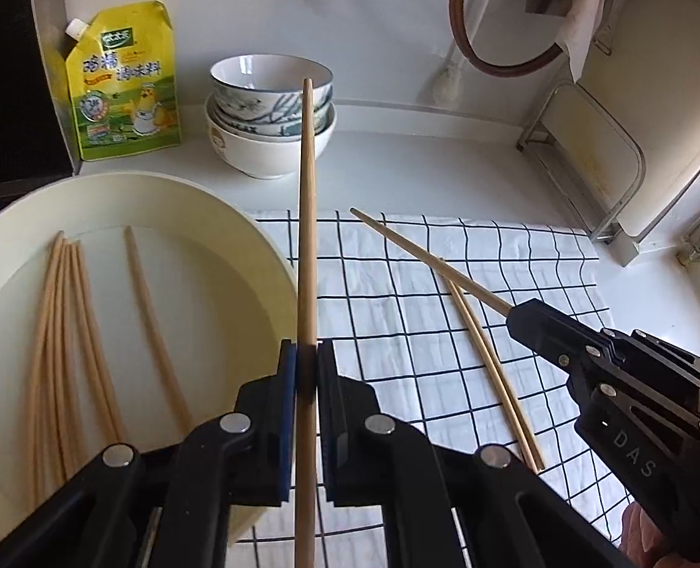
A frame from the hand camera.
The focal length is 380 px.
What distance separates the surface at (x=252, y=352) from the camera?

10.3 inches

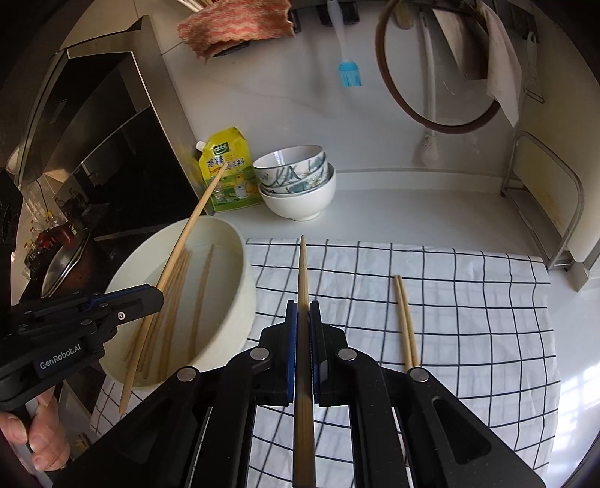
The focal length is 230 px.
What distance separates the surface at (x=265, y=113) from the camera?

14.7 inches

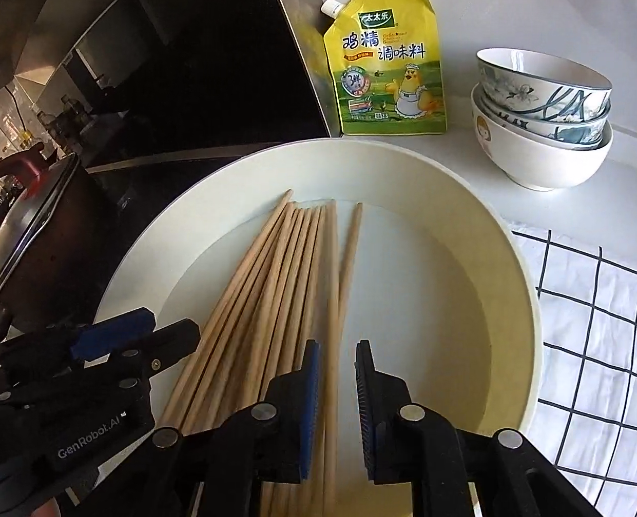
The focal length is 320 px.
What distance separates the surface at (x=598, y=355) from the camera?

5.8 inches

